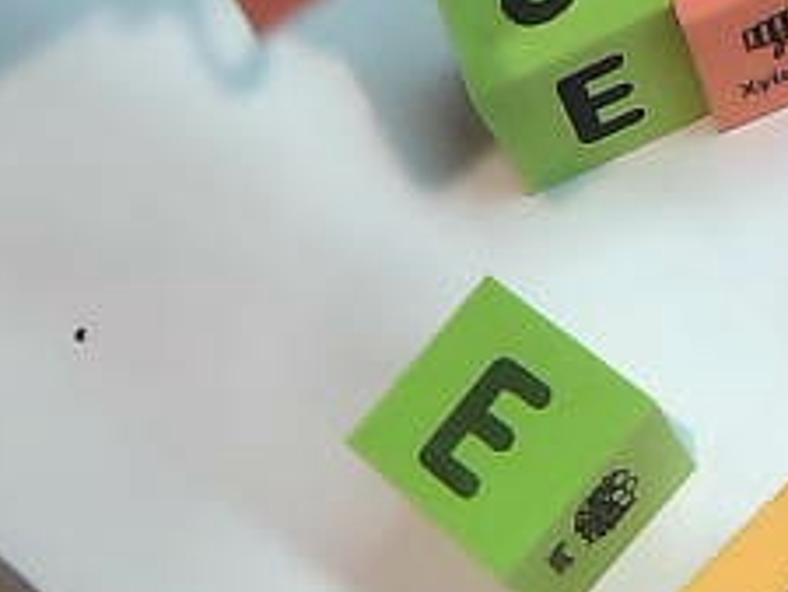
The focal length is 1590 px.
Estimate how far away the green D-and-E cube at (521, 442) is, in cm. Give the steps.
True size ≈ 6.5 cm
Edge pixels: (421, 357), (632, 536)
Size in pixels = √((632 − 421)² + (536 − 357)²) = 277 px
Distance = focal length × true size / size in pixels = 1590 × 6.5 / 277 = 37.3 cm
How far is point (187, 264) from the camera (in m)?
0.444
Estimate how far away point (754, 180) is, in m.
0.391
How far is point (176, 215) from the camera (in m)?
0.449
